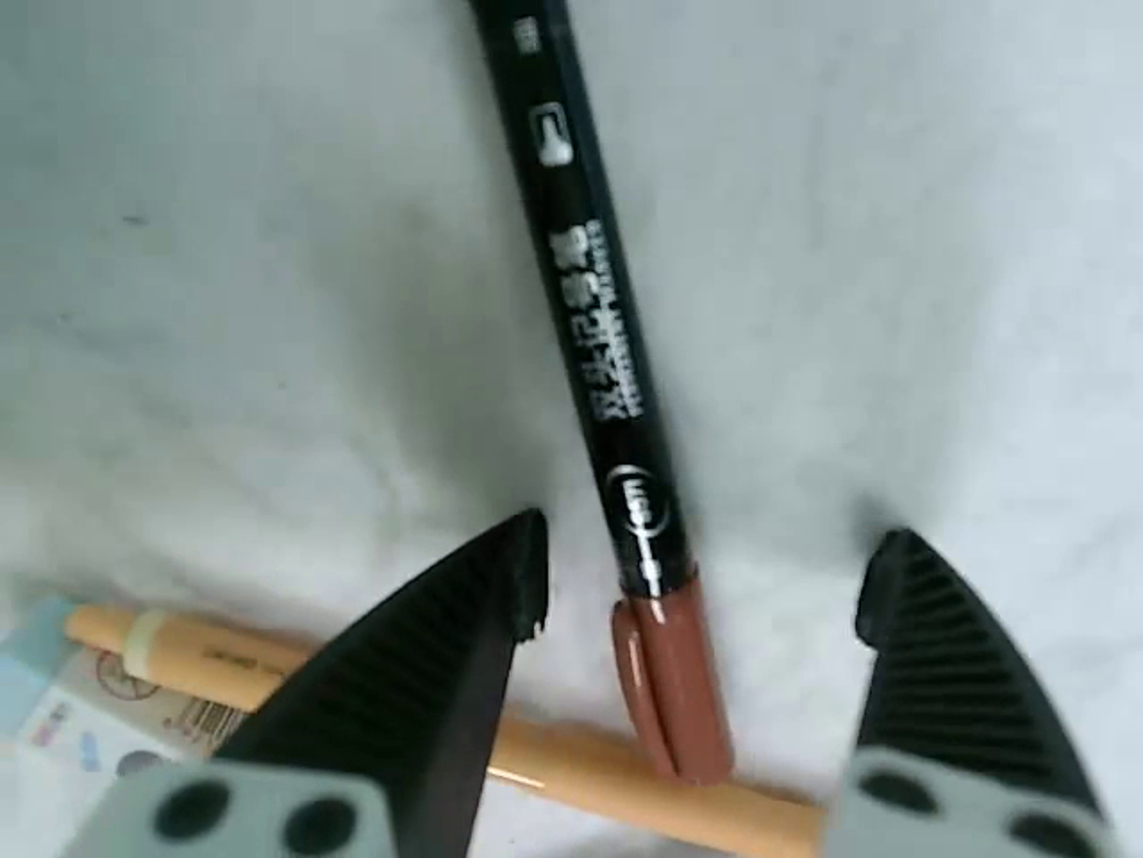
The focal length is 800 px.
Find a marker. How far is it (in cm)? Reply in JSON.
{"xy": [668, 680], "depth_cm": 14.7}
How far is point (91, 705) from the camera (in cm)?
16.6
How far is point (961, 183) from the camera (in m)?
0.11
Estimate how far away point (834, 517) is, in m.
0.14
